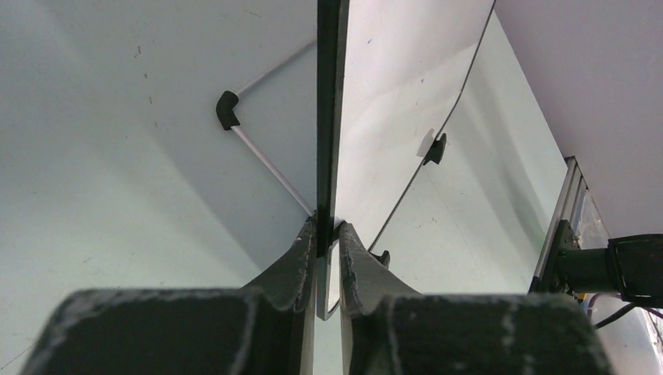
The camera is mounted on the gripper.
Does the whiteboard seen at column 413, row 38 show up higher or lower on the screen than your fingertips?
higher

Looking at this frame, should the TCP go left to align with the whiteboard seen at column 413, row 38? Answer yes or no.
no

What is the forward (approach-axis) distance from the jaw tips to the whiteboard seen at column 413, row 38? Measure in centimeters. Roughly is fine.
5

